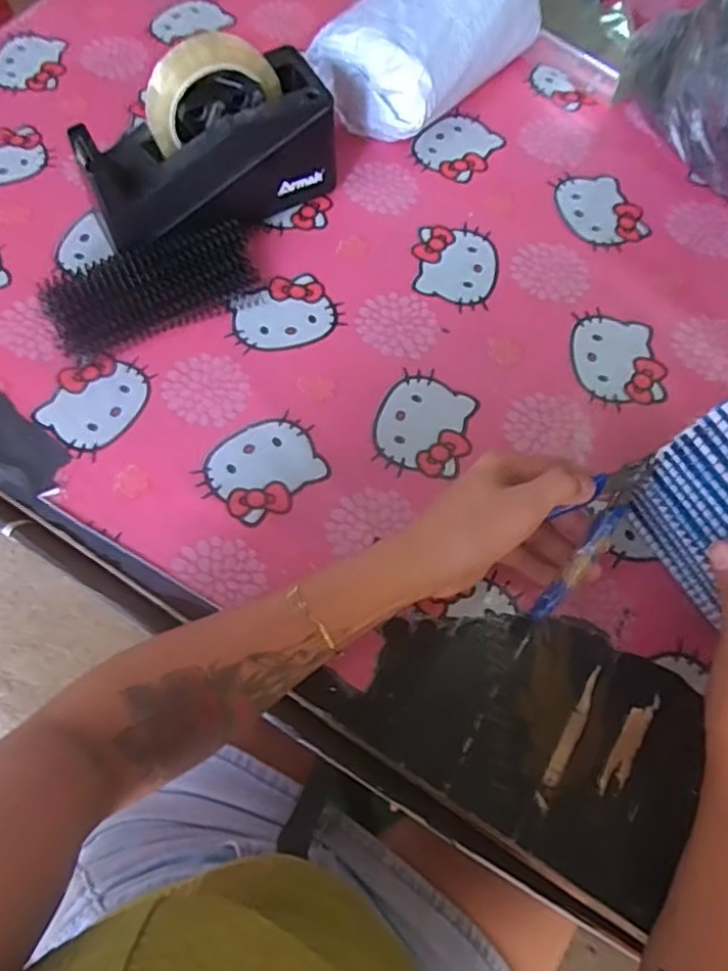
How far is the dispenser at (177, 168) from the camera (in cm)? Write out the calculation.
Endpoints: (89, 191), (328, 90)
Real size ~ 20.6 cm
Size in the image = sqrt((328 - 89)**2 + (191 - 90)**2) = 259 px
Focal length ~ 650 px
Depth = focal length * real size / size in the image = 650 * 20.6 / 259 = 51.7 cm
